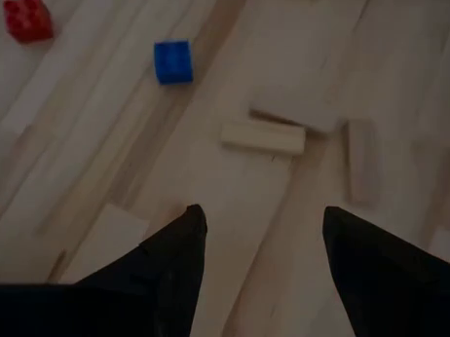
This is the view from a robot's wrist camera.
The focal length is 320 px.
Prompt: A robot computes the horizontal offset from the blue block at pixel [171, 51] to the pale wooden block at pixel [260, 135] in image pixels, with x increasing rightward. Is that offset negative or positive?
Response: positive

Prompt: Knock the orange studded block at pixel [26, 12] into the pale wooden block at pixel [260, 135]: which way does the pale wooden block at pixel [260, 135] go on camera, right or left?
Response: right

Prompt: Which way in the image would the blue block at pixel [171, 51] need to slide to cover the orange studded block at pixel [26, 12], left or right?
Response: left

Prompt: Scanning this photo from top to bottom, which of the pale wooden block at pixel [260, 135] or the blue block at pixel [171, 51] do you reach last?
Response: the pale wooden block

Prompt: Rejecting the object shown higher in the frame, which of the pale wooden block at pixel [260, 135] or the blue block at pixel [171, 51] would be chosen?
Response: the pale wooden block

